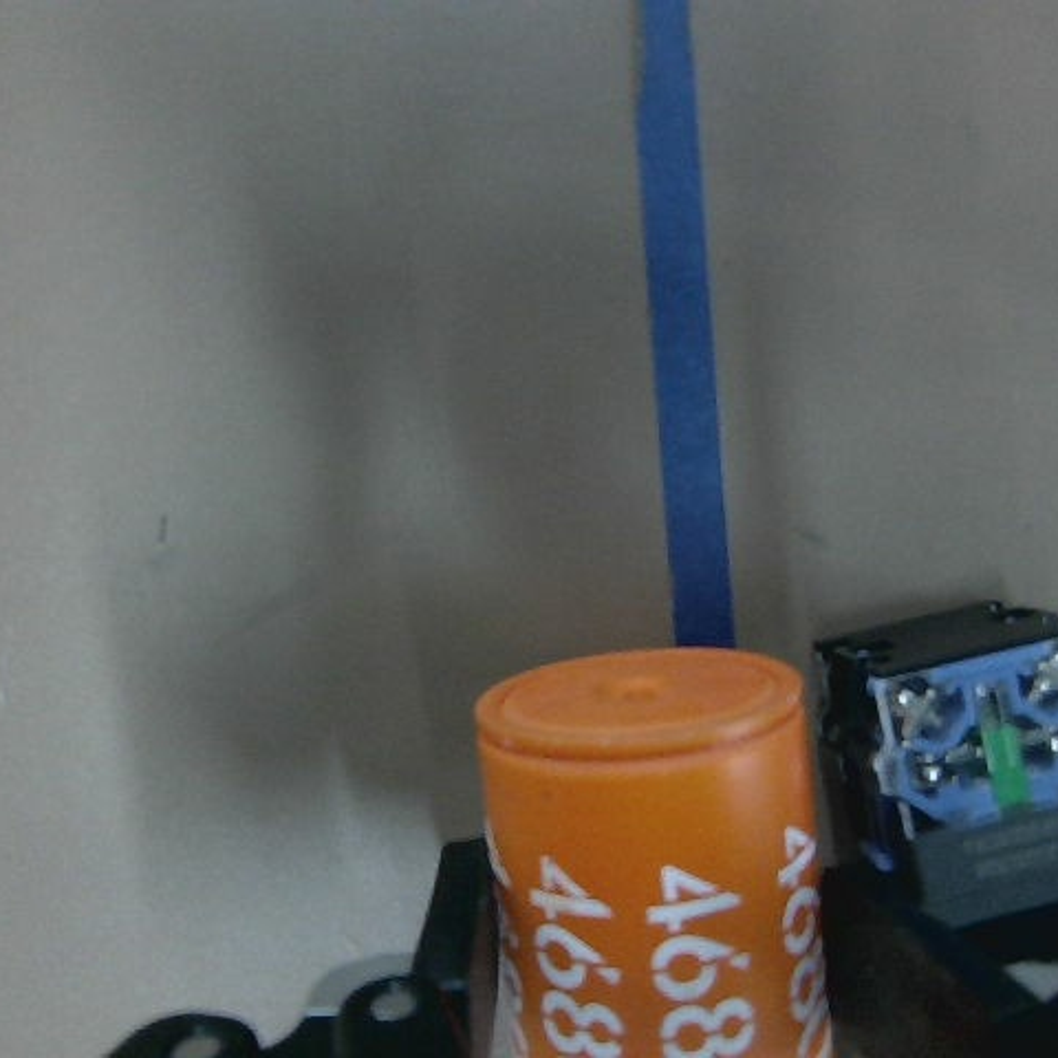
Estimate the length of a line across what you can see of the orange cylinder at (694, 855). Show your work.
Actual size: about 4.1 cm
Endpoints: (493, 866), (817, 849)
Size in pixels = sqrt((817 - 493)^2 + (866 - 849)^2) = 324 px
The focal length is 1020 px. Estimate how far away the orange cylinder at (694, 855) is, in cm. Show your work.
Distance from the camera = focal length * actual size / size in pixels = 1020 * 4.1 / 324 = 12.9 cm
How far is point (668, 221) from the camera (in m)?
0.16
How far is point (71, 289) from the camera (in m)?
0.15
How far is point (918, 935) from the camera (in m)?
0.12
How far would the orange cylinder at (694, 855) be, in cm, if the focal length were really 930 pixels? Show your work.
Distance from the camera = focal length * actual size / size in pixels = 930 * 4.1 / 324 = 11.8 cm
